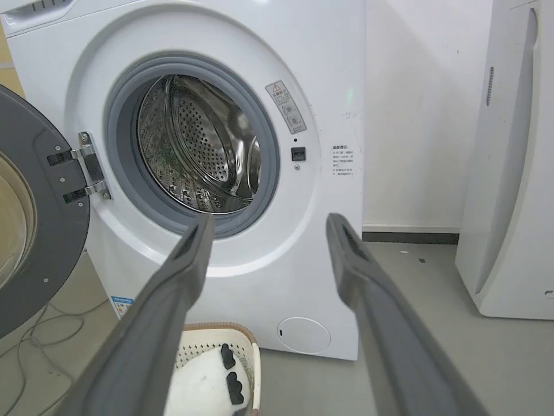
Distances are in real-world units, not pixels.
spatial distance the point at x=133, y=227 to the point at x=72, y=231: 11.2 cm
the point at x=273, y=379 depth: 62.6 cm
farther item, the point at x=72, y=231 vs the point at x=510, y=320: the point at x=510, y=320
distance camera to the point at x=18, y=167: 43.9 cm
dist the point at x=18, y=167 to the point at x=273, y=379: 64.1 cm
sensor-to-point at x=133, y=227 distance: 60.2 cm
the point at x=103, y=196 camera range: 57.6 cm
